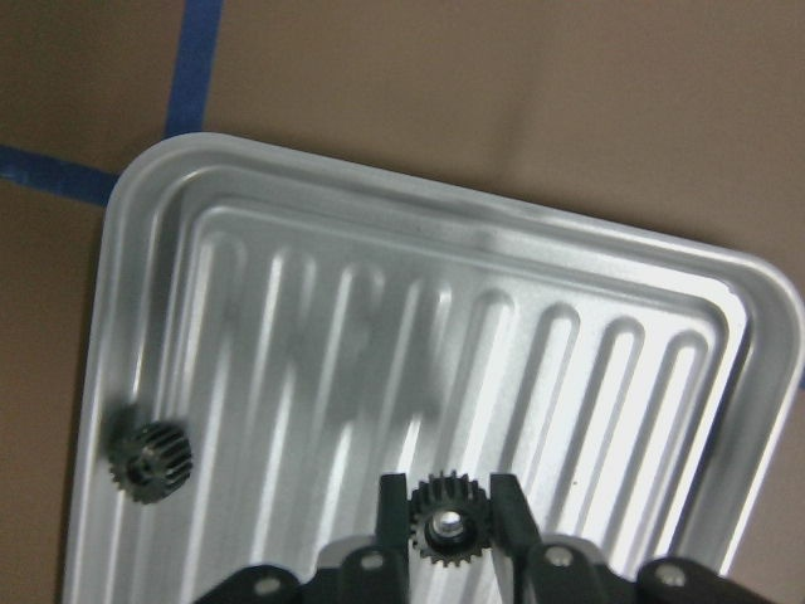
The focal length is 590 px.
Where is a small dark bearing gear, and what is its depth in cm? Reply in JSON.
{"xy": [448, 503], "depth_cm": 13.9}
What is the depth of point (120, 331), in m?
0.168
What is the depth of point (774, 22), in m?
0.162
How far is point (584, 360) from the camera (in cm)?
17.9
